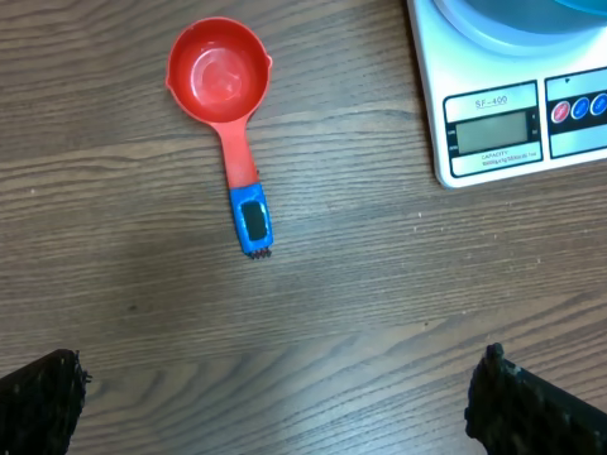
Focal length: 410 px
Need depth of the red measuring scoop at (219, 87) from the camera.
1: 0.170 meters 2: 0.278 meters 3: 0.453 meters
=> 2
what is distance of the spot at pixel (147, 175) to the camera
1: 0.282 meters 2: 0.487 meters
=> 1
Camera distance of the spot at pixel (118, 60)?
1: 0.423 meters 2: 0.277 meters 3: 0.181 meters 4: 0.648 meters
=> 2
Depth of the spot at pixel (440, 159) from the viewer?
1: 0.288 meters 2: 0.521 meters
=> 1
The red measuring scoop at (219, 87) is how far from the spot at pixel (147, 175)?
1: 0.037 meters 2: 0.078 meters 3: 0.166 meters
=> 2
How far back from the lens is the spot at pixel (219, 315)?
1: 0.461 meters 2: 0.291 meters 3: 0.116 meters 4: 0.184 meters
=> 2
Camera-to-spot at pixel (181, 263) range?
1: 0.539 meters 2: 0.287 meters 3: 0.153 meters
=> 2
